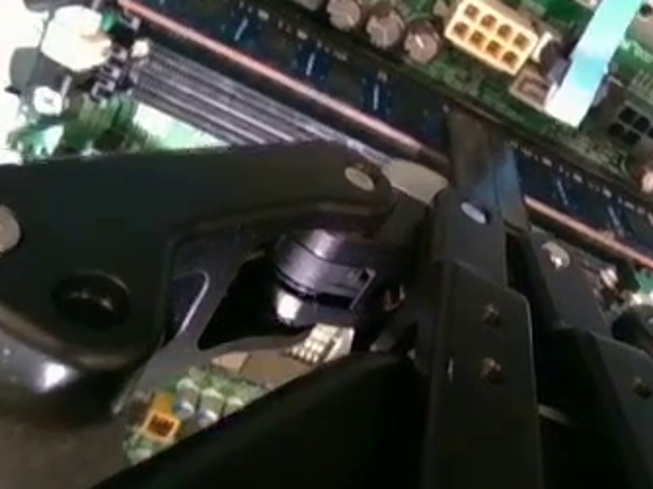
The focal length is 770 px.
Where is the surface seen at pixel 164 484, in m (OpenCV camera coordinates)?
(-0.013, 0.019, 0.066)

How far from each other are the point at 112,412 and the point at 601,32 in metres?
0.122

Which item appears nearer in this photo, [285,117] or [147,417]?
[285,117]

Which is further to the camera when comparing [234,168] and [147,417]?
[147,417]

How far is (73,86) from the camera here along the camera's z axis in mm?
170

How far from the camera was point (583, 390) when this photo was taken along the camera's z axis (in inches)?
3.50

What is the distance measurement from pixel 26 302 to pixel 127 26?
109 mm

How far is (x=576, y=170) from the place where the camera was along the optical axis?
17.5 centimetres

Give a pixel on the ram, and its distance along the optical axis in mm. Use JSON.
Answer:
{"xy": [254, 49], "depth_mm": 149}

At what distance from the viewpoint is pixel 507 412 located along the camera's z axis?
77 millimetres

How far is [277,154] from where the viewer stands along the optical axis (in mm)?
110

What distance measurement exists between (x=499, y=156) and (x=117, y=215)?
0.278 ft

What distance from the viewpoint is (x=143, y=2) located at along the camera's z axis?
0.146 m

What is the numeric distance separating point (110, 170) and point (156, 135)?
0.102m

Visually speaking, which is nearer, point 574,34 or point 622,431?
point 622,431

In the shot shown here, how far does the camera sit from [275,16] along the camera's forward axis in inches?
6.26

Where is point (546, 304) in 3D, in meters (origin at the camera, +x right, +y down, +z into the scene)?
(0.031, 0.009, 0.108)

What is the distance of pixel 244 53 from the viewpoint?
148 millimetres
